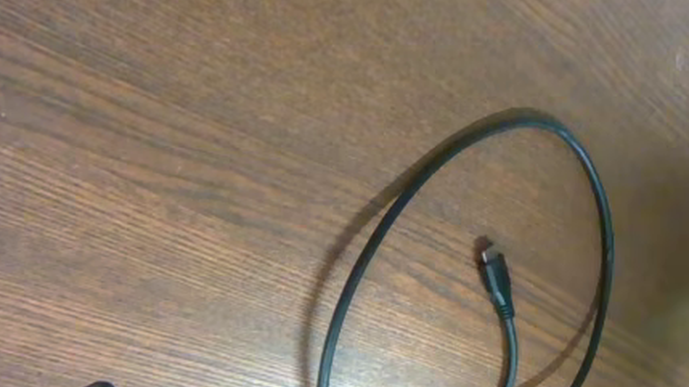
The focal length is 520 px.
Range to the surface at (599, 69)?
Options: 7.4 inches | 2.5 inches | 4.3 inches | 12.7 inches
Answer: 12.7 inches
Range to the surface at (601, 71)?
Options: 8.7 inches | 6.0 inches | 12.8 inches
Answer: 12.8 inches
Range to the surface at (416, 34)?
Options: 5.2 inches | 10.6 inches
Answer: 10.6 inches
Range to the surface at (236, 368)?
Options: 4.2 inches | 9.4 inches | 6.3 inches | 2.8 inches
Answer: 9.4 inches
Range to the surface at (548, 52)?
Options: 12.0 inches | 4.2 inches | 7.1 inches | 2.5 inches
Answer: 12.0 inches
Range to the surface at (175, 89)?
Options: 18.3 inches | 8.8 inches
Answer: 8.8 inches
